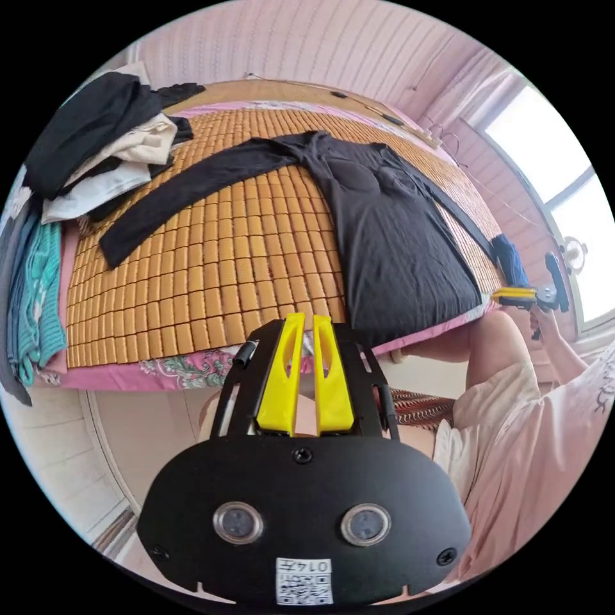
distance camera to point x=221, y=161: 279 mm
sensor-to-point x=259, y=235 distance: 271 mm
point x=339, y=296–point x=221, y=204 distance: 264 mm
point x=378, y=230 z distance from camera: 330 mm
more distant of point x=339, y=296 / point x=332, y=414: point x=339, y=296
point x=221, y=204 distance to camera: 263 mm
